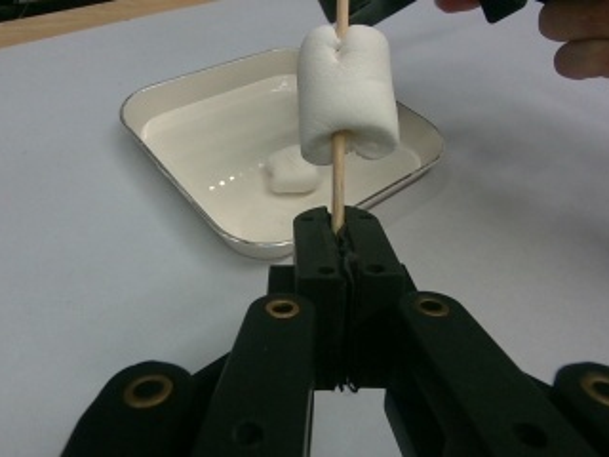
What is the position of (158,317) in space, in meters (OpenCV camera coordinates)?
(-0.062, 0.038, 0.174)

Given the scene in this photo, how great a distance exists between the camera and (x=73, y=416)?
0.475 feet

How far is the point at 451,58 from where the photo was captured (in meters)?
0.36

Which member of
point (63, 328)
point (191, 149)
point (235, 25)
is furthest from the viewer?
point (235, 25)

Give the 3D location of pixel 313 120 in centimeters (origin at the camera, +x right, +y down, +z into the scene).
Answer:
(0.2, -3.1, 12.0)

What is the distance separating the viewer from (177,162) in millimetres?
235

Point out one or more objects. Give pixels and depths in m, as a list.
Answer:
- white dish (177, 143): 0.246 m

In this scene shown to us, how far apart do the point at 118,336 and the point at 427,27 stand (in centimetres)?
37.9

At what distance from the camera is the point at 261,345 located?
0.06m

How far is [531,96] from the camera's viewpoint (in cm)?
32.5

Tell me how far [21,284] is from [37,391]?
52 mm

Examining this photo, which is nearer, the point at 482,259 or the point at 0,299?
the point at 0,299

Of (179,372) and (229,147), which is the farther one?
(229,147)

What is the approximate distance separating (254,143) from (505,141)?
0.553ft

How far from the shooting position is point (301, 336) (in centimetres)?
6.6

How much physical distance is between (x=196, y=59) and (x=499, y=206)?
242 mm

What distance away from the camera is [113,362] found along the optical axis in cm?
15.9

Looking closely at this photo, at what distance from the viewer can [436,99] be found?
1.013 ft
